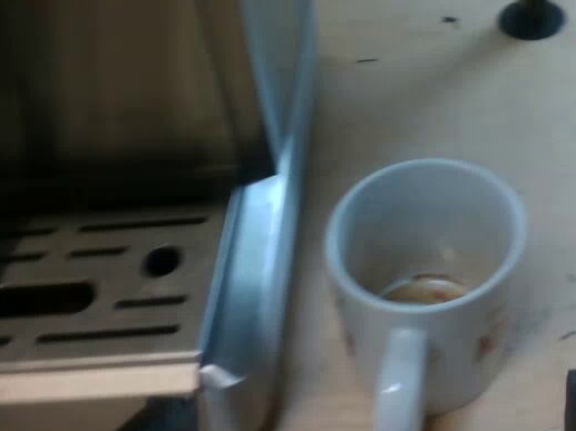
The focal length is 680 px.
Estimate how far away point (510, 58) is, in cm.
50.1
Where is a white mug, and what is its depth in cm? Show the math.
Location: (438, 225)
Endpoints: (405, 161), (467, 401)
Apparent span = √((467 − 405)² + (401 − 161)²) = 248 px
True span ≈ 11.9 cm
Distance from the camera = focal length × true span ÷ apparent span = 680 × 11.9 ÷ 248 = 32.6 cm
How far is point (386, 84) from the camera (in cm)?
49.6
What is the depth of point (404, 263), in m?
0.354
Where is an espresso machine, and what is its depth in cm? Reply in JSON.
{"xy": [156, 116], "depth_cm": 33.7}
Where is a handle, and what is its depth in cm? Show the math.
Location: (401, 381)
Endpoints: (376, 402), (424, 405)
Apparent span = √((424 − 376)² + (405 − 402)²) = 48 px
True span ≈ 1.8 cm
Distance from the camera = focal length × true span ÷ apparent span = 680 × 1.8 ÷ 48 = 25.5 cm
